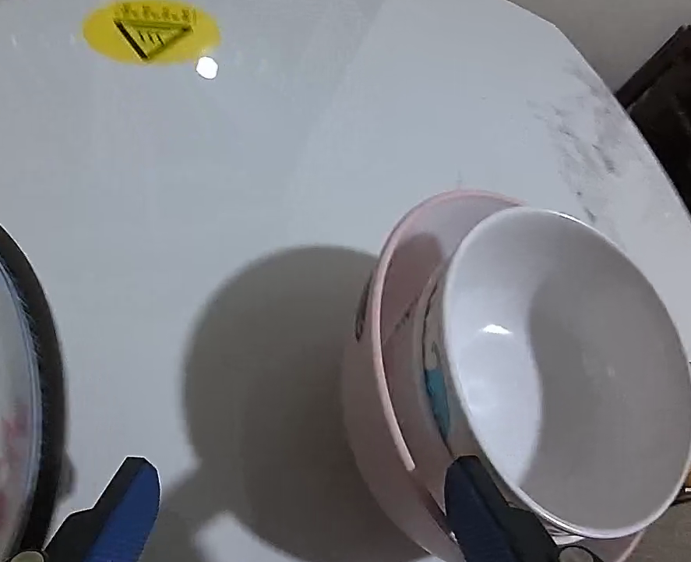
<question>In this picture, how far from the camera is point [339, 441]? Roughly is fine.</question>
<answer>19cm</answer>
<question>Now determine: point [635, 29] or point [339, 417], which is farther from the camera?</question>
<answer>Point [635, 29]</answer>
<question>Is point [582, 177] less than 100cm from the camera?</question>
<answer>Yes</answer>
